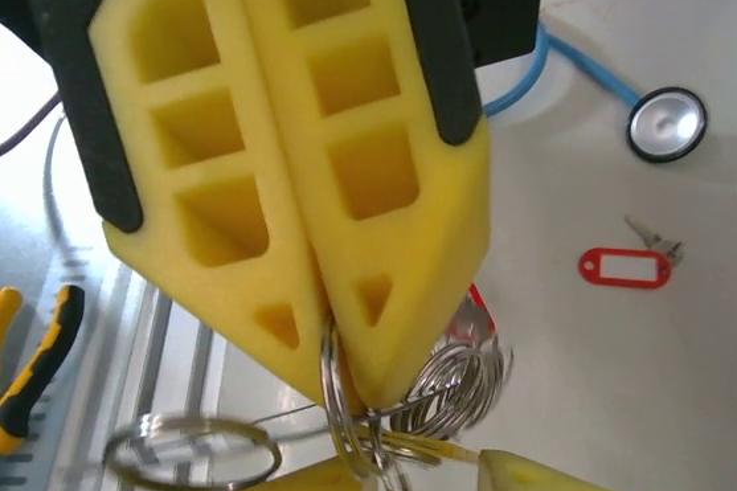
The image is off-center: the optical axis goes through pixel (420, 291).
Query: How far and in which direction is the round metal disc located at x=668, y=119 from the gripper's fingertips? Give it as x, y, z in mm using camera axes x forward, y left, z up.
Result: [219, -149, 137]
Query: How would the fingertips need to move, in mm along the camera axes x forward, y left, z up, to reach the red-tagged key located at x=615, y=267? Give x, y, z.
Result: [197, -108, 47]
